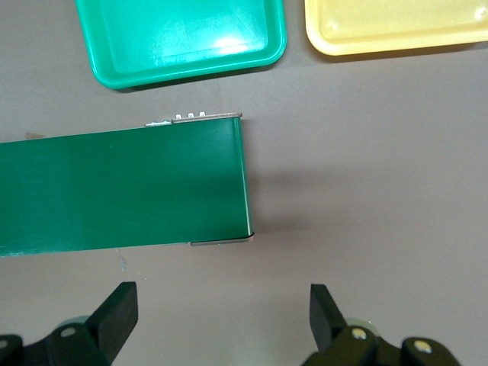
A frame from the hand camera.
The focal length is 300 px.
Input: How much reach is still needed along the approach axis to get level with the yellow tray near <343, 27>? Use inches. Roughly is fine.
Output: 9 in
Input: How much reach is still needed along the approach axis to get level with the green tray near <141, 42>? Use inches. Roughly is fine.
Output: 10 in
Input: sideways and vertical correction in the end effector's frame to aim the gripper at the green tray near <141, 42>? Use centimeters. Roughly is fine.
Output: 13 cm left and 22 cm up
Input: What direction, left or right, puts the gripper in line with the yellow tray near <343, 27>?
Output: right
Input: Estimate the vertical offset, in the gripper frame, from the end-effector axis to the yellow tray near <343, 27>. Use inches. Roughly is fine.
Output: 9 in up
